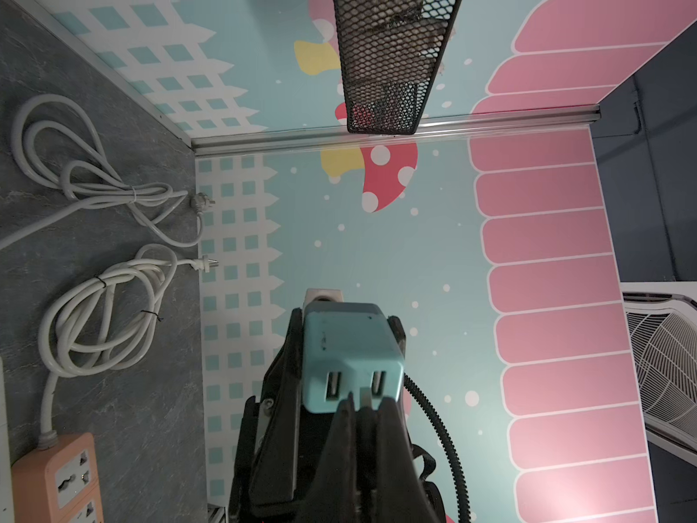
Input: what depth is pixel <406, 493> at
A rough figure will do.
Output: 6 centimeters
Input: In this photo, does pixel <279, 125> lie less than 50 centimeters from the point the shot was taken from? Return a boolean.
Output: false
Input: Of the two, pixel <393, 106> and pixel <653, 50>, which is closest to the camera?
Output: pixel <393, 106>
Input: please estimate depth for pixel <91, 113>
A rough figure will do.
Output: 39 centimeters
